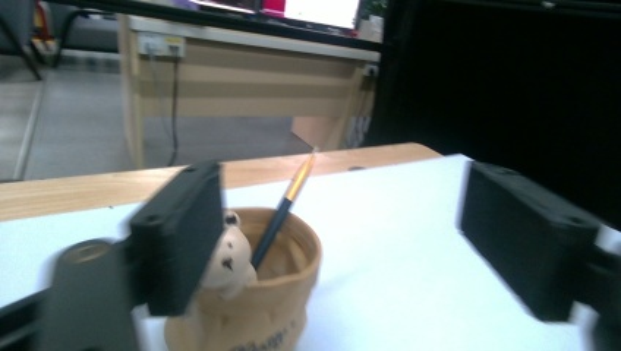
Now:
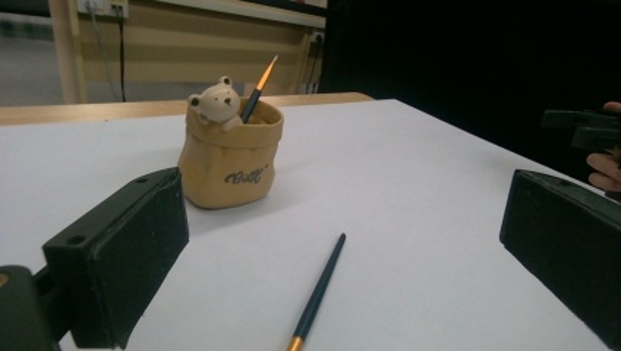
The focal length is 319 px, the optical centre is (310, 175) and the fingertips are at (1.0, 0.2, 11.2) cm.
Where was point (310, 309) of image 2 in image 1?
out of view
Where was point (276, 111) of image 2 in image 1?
[311, 236]
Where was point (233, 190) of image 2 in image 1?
out of view
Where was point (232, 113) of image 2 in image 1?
[235, 277]
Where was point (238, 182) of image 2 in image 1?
out of view
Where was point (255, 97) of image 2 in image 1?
[281, 215]
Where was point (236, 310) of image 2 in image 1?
out of view
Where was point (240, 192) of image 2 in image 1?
out of view
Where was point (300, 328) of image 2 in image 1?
out of view
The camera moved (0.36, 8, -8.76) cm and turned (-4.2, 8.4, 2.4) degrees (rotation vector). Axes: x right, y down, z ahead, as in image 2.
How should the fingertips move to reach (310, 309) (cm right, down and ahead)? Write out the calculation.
In image 1: out of view, so can't triangulate
Estimated depth ≈ 19.7 cm
Right of the camera = (x - centre x) × depth / focal length = (310 - 310) × 19.7 / 319 = 0.0 cm
Down from the camera = (y - centre y) × depth / focal length = (309 - 175) × 19.7 / 319 = 8.3 cm
Offset = (right, down, depth) - fingertips = (0.0, 8.3, 19.7) - (1.0, 0.2, 11.2) = (-1.0, 8.1, 8.5) cm
Would the fingertips close on that exact spot? no
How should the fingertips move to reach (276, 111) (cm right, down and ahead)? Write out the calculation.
In image 1: (311, 236)
Lens distortion: small
Corrected for the turn = (311, 236) rotated by (4.2, -8.4, -2.4) degrees = (266, 213)
Disparity in y = 213 - 111 = 102 px
Pixels from centre = 213 - 175 = 38 px
Depth = (focal length × move down - pixels from centre × move ahead) / disparity = (319 × 8 - 38 × (-8.76)) / 102 = (2552 - (-332.88)) / 102 = 2884.88 / 102 = 28.3 cm
Right of the camera = (x - centre x) × depth / focal length = (276 - 310) × 28.3 / 319 = -3.0 cm
Down from the camera = (y - centre y) × depth / focal length = (111 - 175) × 28.3 / 319 = -5.7 cm
Offset = (right, down, depth) - fingertips = (-3.0, -5.7, 28.3) - (1.0, 0.2, 11.2) = (-4.0, -5.9, 17.1) cm
Would the fingertips close on that exact spot? no
